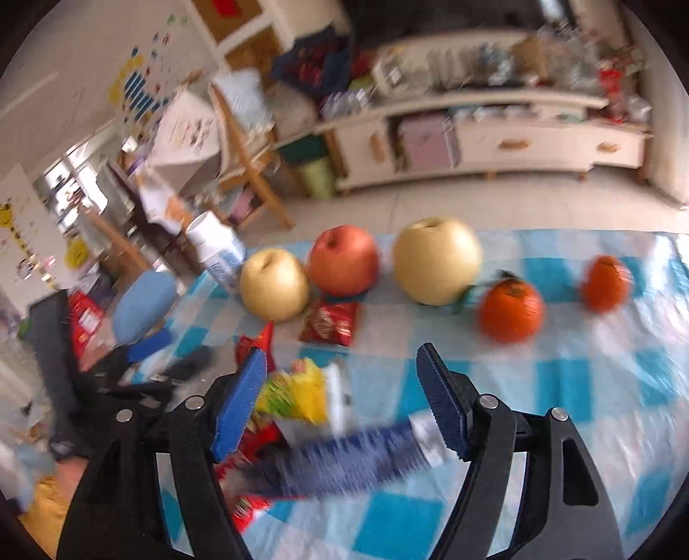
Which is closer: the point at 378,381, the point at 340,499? point at 340,499
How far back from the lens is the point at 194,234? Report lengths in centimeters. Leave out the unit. 26.8
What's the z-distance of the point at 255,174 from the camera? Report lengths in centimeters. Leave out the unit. 119.7
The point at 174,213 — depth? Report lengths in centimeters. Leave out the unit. 116.0
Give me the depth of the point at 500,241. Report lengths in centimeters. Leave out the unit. 23.8
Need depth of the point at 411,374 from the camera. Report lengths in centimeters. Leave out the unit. 19.0
